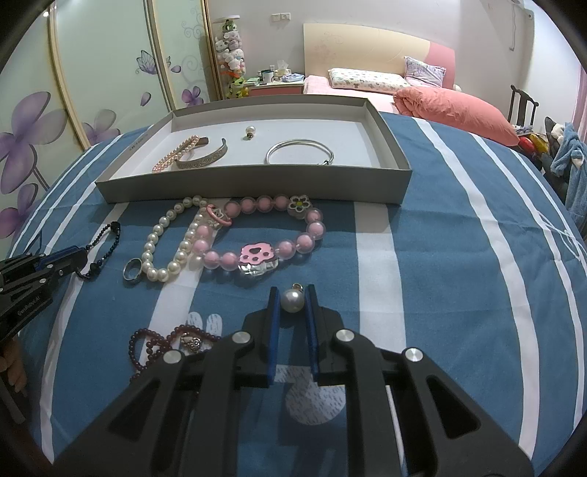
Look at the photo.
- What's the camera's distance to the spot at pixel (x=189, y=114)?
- It's about 311 millimetres away.
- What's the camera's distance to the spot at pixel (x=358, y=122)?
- It's about 286 millimetres away.
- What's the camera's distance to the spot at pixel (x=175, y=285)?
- It's about 138 millimetres away.
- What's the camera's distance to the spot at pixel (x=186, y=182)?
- It's about 175 millimetres away.
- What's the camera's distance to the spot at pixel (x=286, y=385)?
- It's about 99 millimetres away.
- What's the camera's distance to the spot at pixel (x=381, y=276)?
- It's about 136 millimetres away.
